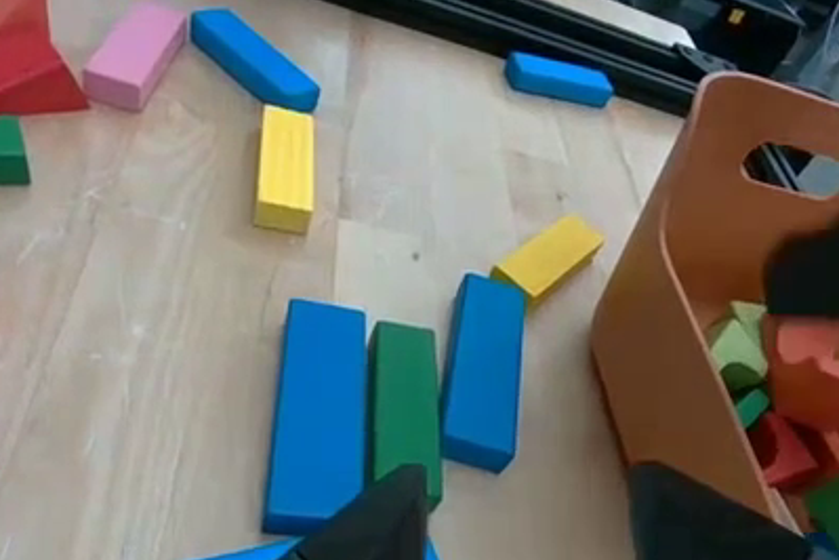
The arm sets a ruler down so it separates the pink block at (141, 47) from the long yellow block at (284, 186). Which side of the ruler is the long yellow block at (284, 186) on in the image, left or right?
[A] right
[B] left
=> [A] right
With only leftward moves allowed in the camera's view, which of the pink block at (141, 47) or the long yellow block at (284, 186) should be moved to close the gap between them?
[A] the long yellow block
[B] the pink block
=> [A] the long yellow block
